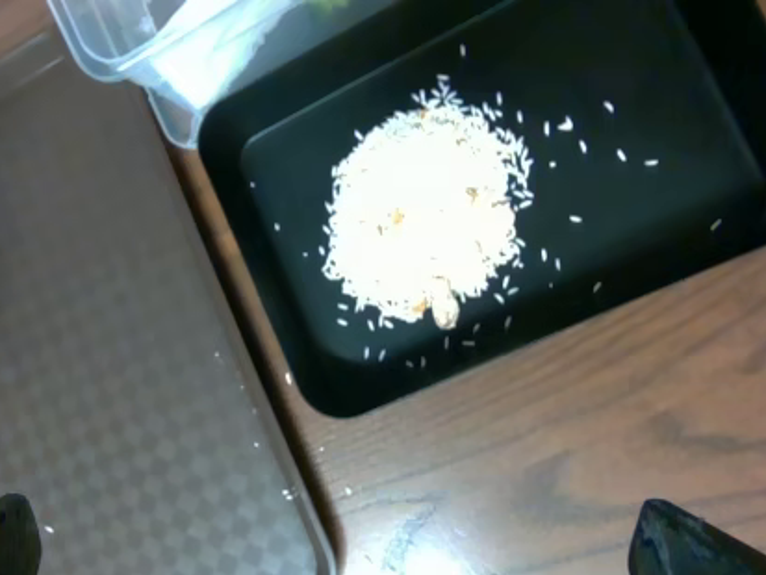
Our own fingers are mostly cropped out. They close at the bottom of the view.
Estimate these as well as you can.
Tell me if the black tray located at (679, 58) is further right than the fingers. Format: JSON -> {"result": true}
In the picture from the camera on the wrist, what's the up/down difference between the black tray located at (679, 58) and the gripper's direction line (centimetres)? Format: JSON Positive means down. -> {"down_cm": -7.2}
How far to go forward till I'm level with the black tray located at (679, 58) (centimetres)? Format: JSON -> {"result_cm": 27.1}
